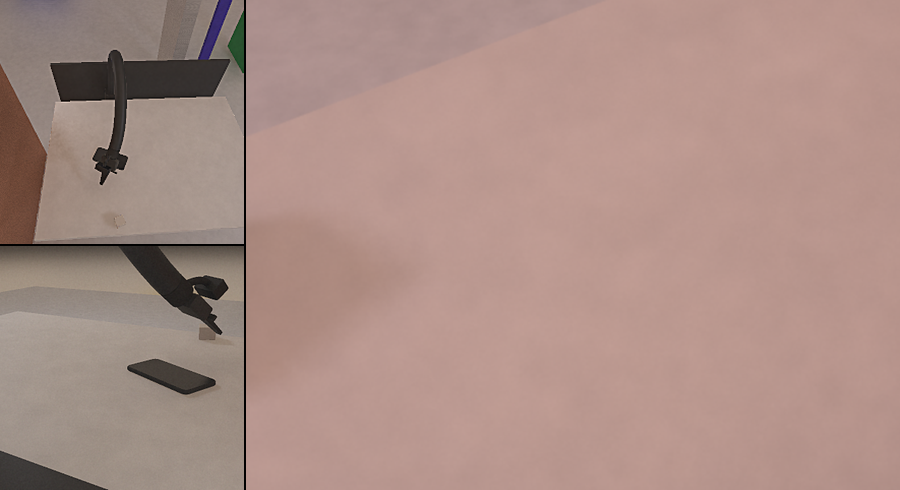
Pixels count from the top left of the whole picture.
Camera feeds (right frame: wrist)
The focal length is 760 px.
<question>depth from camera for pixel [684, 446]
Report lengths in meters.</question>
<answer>0.145 m.</answer>
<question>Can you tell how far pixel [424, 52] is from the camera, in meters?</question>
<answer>1.397 m.</answer>
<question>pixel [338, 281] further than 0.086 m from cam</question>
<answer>Yes.</answer>
